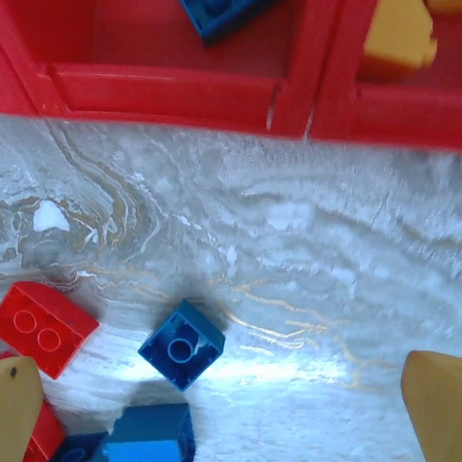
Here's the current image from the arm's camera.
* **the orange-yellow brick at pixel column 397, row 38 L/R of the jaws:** right
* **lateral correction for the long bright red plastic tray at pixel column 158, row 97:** left
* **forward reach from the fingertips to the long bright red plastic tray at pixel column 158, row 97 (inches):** 3.8
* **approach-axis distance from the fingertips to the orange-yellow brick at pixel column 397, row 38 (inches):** 3.8
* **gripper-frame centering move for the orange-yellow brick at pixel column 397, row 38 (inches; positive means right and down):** 2.8, -3.1
